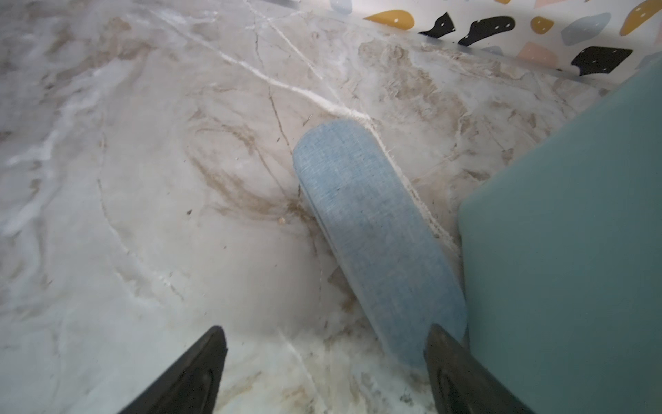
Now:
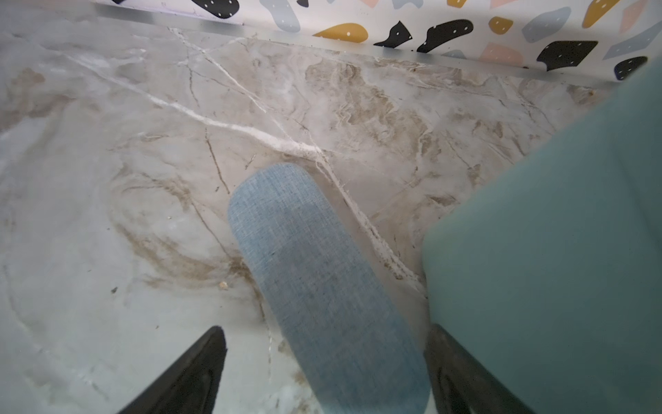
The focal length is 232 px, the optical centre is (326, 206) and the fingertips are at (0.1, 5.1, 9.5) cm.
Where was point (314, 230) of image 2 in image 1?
[374, 174]
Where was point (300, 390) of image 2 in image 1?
[346, 316]
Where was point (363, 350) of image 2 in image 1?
[414, 276]
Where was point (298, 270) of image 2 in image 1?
[359, 205]
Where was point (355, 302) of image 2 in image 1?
[408, 237]
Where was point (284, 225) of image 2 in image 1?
[348, 167]
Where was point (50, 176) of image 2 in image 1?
[136, 110]
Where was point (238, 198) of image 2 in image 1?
[306, 143]
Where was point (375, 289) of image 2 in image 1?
[424, 230]
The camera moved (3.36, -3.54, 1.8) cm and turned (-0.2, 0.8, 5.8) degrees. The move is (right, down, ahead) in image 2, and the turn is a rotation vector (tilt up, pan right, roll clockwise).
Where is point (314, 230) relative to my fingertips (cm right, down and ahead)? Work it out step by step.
Match in image 1: (374, 174)
Lens distortion: small
With the camera's turn undone = (374, 174) rotated by (0.2, -0.8, -5.8) degrees = (367, 169)
Parallax in y = 169 - 230 = -61 px
Pixels from centre = 169 - 206 = -37 px
Depth = (focal length · move down - pixels from centre · move ahead) / parallax = (232 · (-3.54) - (-37) · 1.8) / (-61) = (-821.28 - (-66.6)) / (-61) = -754.68 / (-61) = 12.4 cm
Right of the camera = (x - centre x) · depth / focal length = (314 - 326) · 12.4 / 232 = -0.6 cm
Down from the camera = (y - centre y) · depth / focal length = (230 - 206) · 12.4 / 232 = 1.3 cm
Offset = (right, down, depth) - fingertips = (-0.6, 1.3, 12.4) - (0.1, 5.1, 9.5) = (-0.7, -3.8, 2.9) cm
Would closing now pinch that exact spot? no
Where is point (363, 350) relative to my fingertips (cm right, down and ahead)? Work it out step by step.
Match in image 1: (414, 276)
Lens distortion: small
With the camera's turn undone = (414, 276) rotated by (0.2, -0.8, -5.8) degrees = (417, 266)
Parallax in y = 266 - 350 = -84 px
Pixels from centre = 266 - 206 = 60 px
Depth = (focal length · move down - pixels from centre · move ahead) / parallax = (232 · (-3.54) - 60 · 1.8) / (-84) = (-821.28 - 108) / (-84) = -929.28 / (-84) = 11.1 cm
Right of the camera ≈ 1.8 cm
Down from the camera ≈ 6.4 cm
Offset = (right, down, depth) - fingertips = (1.8, 6.4, 11.1) - (0.1, 5.1, 9.5) = (1.7, 1.3, 1.6) cm
Would closing now pinch that exact spot? no
